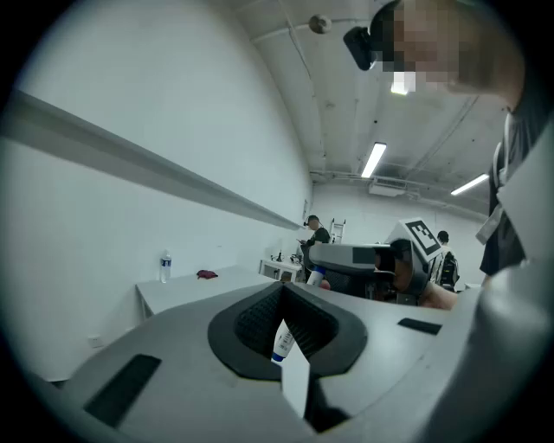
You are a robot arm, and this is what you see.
Camera distance of the point at (344, 144)? Answer: 2.19 meters or so.
Estimate the true distance between the point at (289, 223) and the point at (234, 103). Answer: 2.15 meters or so.
What's the 3D distance the point at (222, 228) to the point at (377, 226)? Answer: They're about 3.73 meters apart.
camera to the point at (234, 103) distance pls Answer: About 0.72 meters from the camera.
For this image, determine the depth of the point at (377, 226). Answer: Around 3.03 meters.
